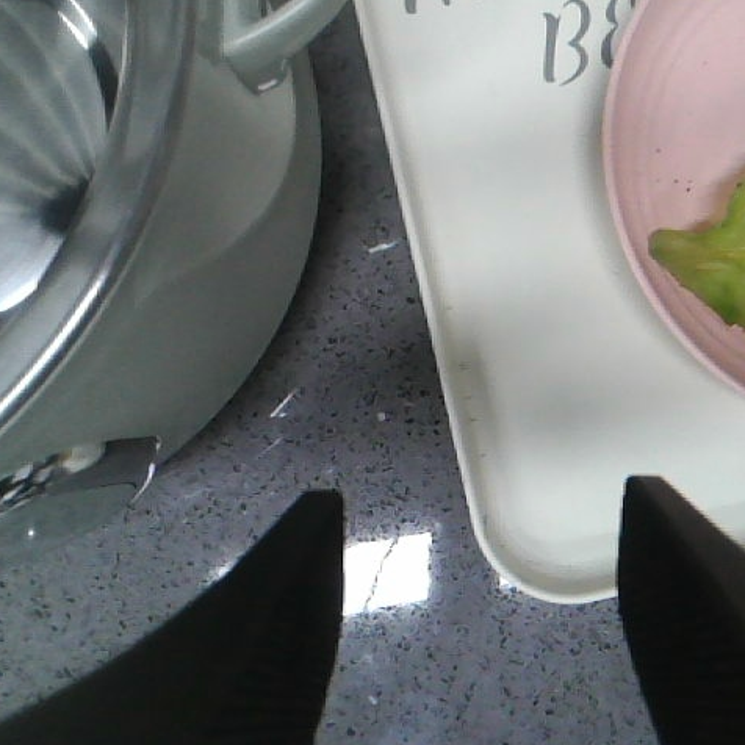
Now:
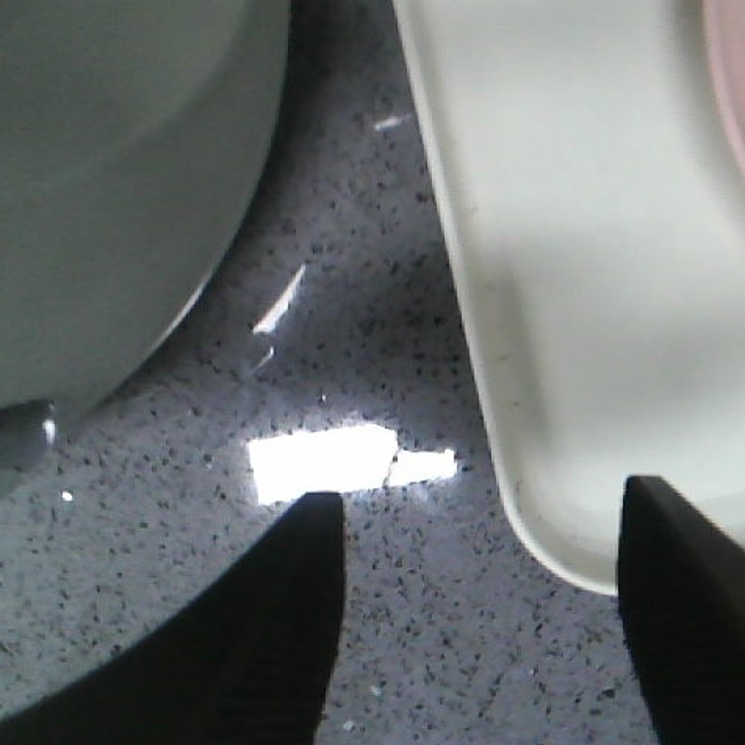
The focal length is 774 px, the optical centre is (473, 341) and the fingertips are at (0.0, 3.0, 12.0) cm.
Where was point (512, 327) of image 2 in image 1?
[480, 397]
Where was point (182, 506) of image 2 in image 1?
[221, 546]
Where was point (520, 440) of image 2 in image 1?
[487, 483]
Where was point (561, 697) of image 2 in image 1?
[522, 699]
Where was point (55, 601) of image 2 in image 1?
[114, 630]
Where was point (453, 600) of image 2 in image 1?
[435, 619]
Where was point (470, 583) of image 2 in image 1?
[449, 604]
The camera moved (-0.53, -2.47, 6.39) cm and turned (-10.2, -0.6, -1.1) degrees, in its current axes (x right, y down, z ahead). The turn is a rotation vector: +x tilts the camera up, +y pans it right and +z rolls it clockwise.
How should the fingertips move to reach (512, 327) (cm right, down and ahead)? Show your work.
In image 1: (480, 397)
Lens distortion: small
Without the rotation = (480, 397) rotated by (10.2, 0.6, 1.1) degrees = (488, 259)
Shift in y = 259 − 327 = -68 px
Pixels from centre = 259 − 341 = -82 px
Depth = (focal length × move down − pixels from centre × move ahead) ÷ shift = (774 × (-2.47) − (-82) × 6.39) ÷ (-68) = (-1911.78 − (-523.98)) ÷ (-68) = -1387.8 ÷ (-68) = 20.4 cm
Right of the camera = (x − centre x) × depth ÷ focal length = (512 − 473) × 20.4 ÷ 774 = 1.0 cm
Down from the camera = (y − centre y) × depth ÷ focal length = (327 − 341) × 20.4 ÷ 774 = -0.4 cm
Offset = (right, down, depth) − fingertips = (1.0, -0.4, 20.4) − (0.0, 3.0, 12.0) = (1.0, -3.4, 8.4) cm
Is that point where the fingertips would close? no
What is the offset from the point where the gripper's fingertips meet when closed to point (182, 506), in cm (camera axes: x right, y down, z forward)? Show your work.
In image 1: (221, 546)
Lens distortion: small
Without the rotation = (221, 546) rotated by (10.2, 0.6, 1.1) degrees = (235, 399)
Shift in y = 399 − 506 = -107 px
Pixels from centre = 399 − 341 = 58 px
Depth = (focal length × move down − pixels from centre × move ahead) ÷ shift = (774 × (-2.47) − 58 × 6.39) ÷ (-107) = (-1911.78 − 370.62) ÷ (-107) = -2282.4 ÷ (-107) = 21.3 cm
Right of the camera = (x − centre x) × depth ÷ focal length = (182 − 473) × 21.3 ÷ 774 = -8.0 cm
Down from the camera = (y − centre y) × depth ÷ focal length = (506 − 341) × 21.3 ÷ 774 = 4.5 cm
Offset = (right, down, depth) − fingertips = (-8.0, 4.5, 21.3) − (0.0, 3.0, 12.0) = (-8.0, 1.5, 9.3) cm
Is that point where the fingertips would close? no
